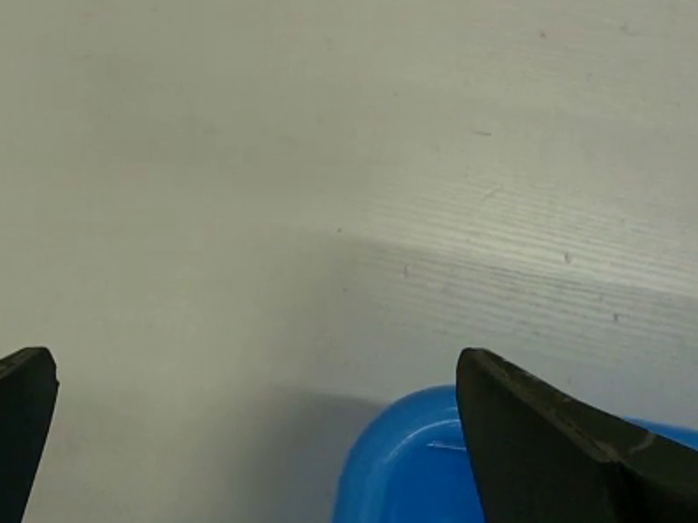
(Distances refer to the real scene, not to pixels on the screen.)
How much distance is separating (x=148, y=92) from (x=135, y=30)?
36mm

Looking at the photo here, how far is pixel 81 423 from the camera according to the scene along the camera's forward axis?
0.36m

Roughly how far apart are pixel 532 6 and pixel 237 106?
172mm

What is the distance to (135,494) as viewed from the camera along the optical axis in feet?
1.17

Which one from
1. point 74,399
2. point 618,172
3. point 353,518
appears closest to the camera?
point 353,518

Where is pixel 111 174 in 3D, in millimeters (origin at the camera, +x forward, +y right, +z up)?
(371, -131, 48)

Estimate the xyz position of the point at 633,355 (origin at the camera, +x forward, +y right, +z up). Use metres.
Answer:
(0.378, 0.152, -0.051)

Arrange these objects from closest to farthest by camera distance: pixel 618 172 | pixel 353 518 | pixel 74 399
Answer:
1. pixel 353 518
2. pixel 74 399
3. pixel 618 172

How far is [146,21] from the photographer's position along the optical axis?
0.38 meters

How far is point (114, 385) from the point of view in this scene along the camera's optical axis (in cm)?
36.1

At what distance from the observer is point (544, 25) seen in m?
0.39

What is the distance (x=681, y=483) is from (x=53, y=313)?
13.67 inches

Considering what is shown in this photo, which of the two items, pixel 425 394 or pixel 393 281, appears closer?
pixel 425 394

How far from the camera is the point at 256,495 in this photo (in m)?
0.36

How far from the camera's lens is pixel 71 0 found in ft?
1.24

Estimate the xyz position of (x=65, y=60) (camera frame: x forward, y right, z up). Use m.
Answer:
(0.375, -0.159, 0.112)

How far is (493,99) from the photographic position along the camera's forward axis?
0.39 meters

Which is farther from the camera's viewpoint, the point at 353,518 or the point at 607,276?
the point at 607,276

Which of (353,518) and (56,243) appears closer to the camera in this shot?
(353,518)

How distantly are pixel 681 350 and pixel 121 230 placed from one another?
0.31 metres

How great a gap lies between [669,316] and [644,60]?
141mm

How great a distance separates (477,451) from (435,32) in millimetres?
300

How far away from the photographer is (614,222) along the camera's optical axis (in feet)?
1.26
